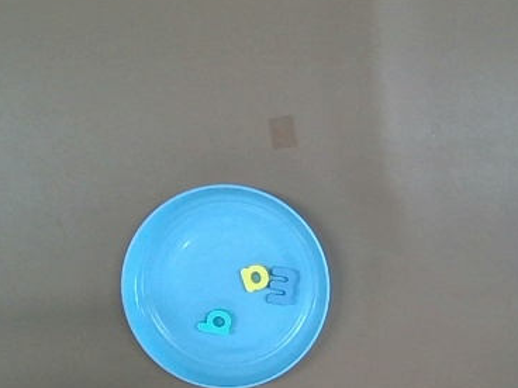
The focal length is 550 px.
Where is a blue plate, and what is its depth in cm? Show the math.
Pixel: (178, 312)
Edge pixels: (121, 286), (331, 286)
Size in the image = 331 - 121 = 210 px
Physical size ≈ 20.1 cm
Distance from the camera = focal length × physical size / size in the image = 550 × 20.1 / 210 = 52.6 cm
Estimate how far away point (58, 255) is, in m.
0.538
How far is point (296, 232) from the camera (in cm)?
53.0
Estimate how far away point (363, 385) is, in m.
0.562
